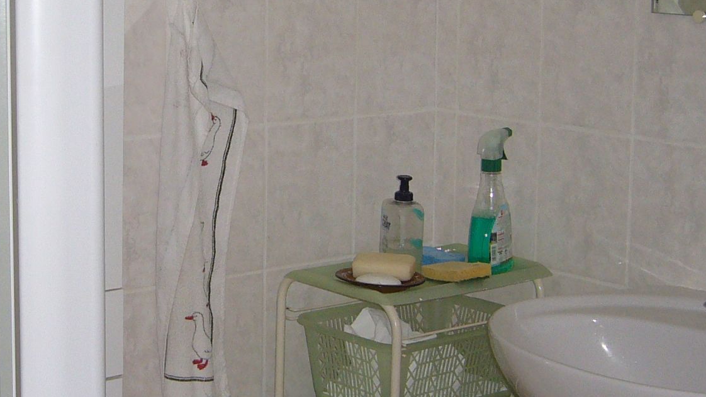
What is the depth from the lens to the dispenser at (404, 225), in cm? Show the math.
Edges: (405, 174), (400, 253)
True size across the line of sight: about 12.8 cm
Size in pixels = sqrt((405 - 400)^2 + (253 - 174)^2) = 79 px
Focal length: about 1630 px
Distance from the camera = focal length * true size / size in pixels = 1630 * 12.8 / 79 = 264.1 cm
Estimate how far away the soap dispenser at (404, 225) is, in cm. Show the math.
Edges: (405, 174), (399, 253)
True size across the line of sight: about 12.8 cm
Size in pixels = sqrt((405 - 399)^2 + (253 - 174)^2) = 79 px
Distance from the camera = focal length * true size / size in pixels = 1630 * 12.8 / 79 = 264.1 cm
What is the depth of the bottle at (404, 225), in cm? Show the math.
Edges: (405, 174), (399, 253)
True size across the line of sight: about 12.8 cm
Size in pixels = sqrt((405 - 399)^2 + (253 - 174)^2) = 79 px
Distance from the camera = focal length * true size / size in pixels = 1630 * 12.8 / 79 = 264.1 cm
